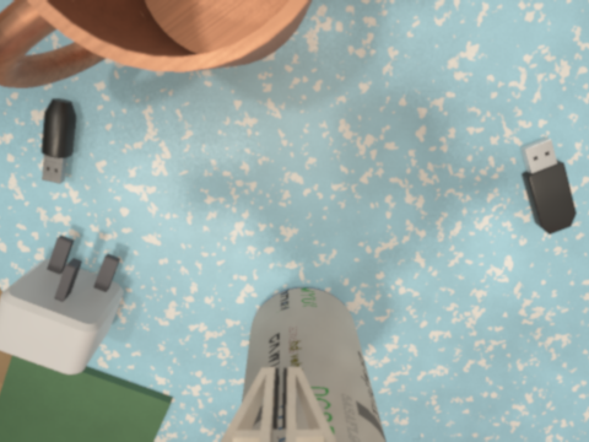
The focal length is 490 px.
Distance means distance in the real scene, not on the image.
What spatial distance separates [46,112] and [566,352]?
0.912ft

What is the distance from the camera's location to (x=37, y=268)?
0.22 meters

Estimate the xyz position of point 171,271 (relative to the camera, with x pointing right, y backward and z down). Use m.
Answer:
(-0.061, -0.238, 0.025)

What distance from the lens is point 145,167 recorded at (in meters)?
0.22

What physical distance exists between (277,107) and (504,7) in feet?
0.34

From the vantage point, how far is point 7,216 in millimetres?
228

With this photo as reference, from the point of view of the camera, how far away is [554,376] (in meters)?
0.26

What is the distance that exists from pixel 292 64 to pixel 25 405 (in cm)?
22.1

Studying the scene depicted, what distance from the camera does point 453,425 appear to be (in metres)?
0.27

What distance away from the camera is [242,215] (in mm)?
230

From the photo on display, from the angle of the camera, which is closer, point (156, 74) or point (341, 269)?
point (156, 74)

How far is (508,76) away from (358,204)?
3.37 inches

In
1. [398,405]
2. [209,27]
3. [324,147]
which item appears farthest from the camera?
[398,405]

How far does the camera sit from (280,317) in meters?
0.21

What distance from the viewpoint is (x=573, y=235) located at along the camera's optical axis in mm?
237

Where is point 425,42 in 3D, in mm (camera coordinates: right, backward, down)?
(56, -208, -76)

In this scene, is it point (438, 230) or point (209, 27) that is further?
point (438, 230)
